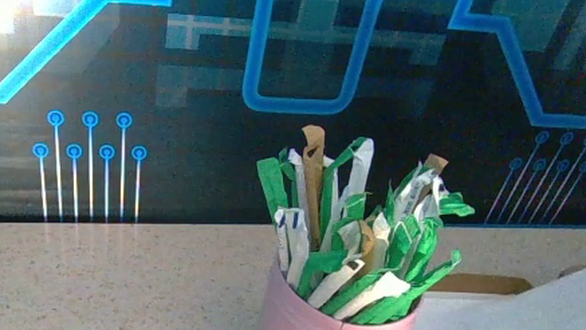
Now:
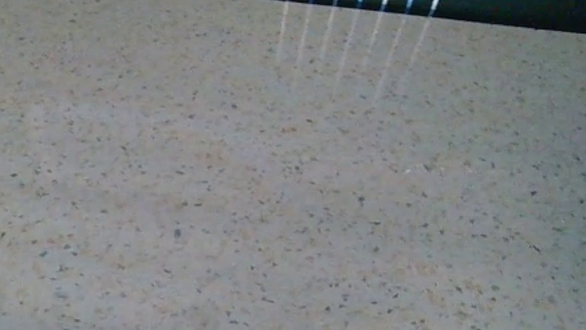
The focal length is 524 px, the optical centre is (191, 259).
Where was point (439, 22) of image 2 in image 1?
[138, 226]
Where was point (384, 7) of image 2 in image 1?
[107, 220]
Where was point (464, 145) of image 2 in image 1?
[143, 310]
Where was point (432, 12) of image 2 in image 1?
[136, 220]
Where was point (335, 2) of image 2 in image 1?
[76, 219]
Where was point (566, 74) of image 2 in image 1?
[206, 253]
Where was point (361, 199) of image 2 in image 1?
out of view
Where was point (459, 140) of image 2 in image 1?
[140, 307]
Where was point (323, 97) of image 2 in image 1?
[64, 291]
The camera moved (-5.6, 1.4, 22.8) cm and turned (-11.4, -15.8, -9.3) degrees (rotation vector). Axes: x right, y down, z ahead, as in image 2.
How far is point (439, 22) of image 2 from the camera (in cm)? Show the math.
Match in image 1: (138, 226)
Lens distortion: small
Corrected for the turn = (138, 226) rotated by (11.4, 15.8, 9.3) degrees = (299, 121)
Shift in x = 299 - 439 = -140 px
Pixels from centre = 299 - 191 = 108 px
Depth = (focal length * move right - pixels from centre * move ahead) / shift = (524 * (-5.6) - 108 * 22.8) / (-140) = (-2934.4 - 2462.4) / (-140) = -5396.8 / (-140) = 38.5 cm
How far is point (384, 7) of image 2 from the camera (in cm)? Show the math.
Match in image 1: (107, 220)
Lens distortion: small
Corrected for the turn = (107, 220) rotated by (11.4, 15.8, 9.3) degrees = (268, 111)
Shift in x = 268 - 384 = -116 px
Pixels from centre = 268 - 191 = 77 px
Depth = (focal length * move right - pixels from centre * move ahead) / shift = (524 * (-5.6) - 77 * 22.8) / (-116) = (-2934.4 - 1755.6) / (-116) = -4690 / (-116) = 40.4 cm
